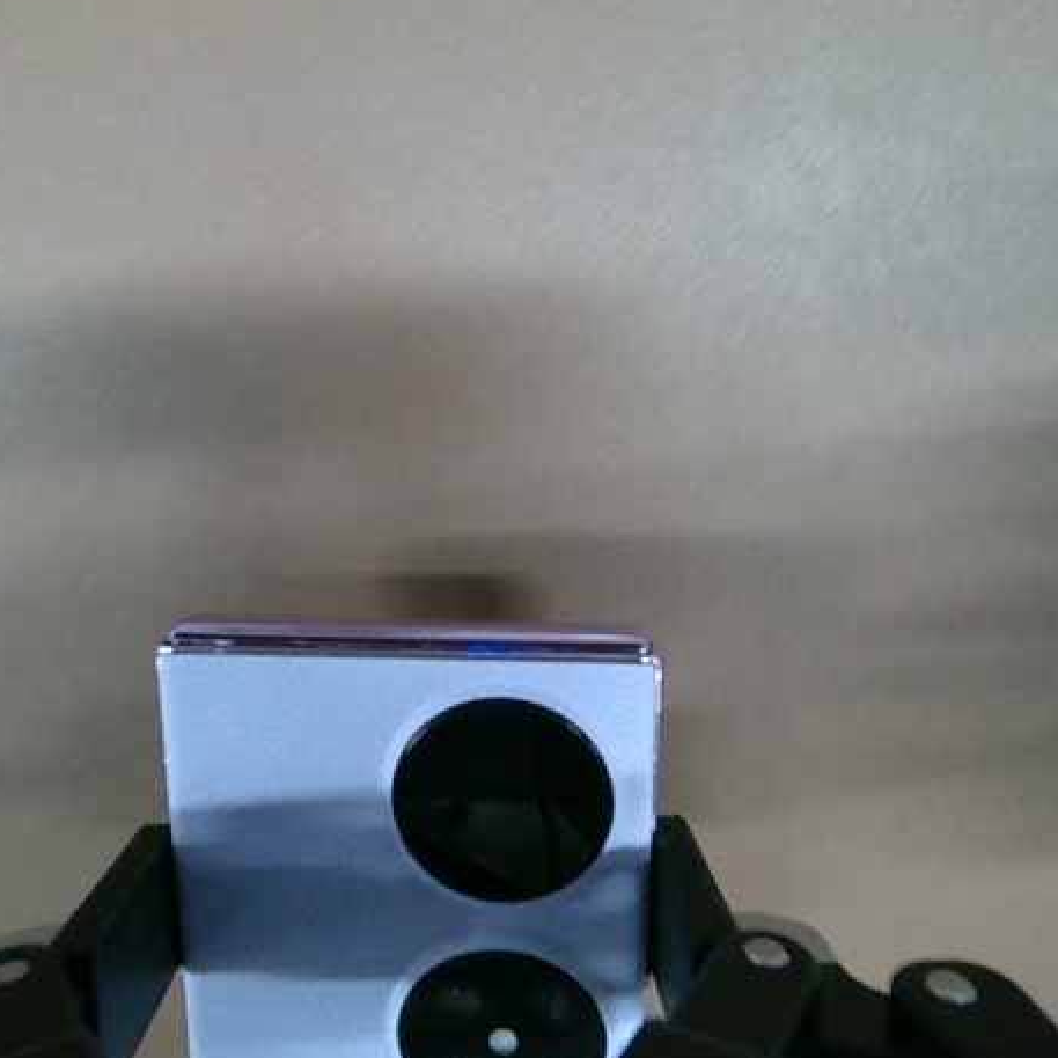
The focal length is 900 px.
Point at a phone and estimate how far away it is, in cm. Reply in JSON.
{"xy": [413, 802], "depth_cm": 12.9}
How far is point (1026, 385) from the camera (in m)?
0.169
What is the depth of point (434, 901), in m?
0.131
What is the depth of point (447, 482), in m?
0.177
